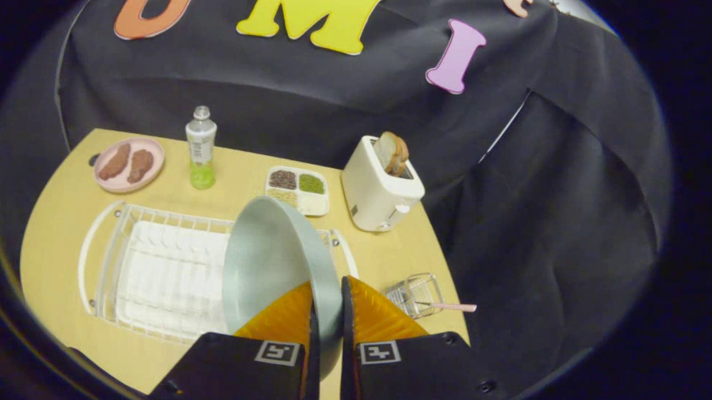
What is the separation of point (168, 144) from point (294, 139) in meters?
0.425

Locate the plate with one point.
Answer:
[270, 263]

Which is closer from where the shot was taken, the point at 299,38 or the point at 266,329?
the point at 266,329

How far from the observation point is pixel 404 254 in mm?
591

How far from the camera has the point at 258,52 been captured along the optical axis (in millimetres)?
451

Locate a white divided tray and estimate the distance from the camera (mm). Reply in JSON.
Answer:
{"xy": [297, 189], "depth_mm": 597}

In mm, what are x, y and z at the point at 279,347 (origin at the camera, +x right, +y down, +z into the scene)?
(-26, 62, 63)

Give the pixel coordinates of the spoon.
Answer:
(458, 307)

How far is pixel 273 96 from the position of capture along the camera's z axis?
574 millimetres

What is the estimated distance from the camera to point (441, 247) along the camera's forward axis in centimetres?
108.0

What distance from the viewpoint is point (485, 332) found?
2.240ft

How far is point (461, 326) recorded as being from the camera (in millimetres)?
476

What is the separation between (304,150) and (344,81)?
30.1 centimetres

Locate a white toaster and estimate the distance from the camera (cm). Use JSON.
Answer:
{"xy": [379, 190], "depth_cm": 50.6}

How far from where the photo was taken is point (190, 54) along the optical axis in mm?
373

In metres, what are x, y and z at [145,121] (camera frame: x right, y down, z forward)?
(-0.681, -0.289, 0.463)

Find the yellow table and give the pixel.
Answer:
(62, 227)

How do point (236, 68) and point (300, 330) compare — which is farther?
point (236, 68)

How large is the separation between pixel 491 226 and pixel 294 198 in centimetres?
79.3

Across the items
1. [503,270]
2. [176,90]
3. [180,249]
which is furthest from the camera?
[503,270]

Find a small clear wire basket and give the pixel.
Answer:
(415, 293)

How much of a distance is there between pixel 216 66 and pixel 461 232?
46.80 inches

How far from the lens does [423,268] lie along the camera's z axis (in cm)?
57.9
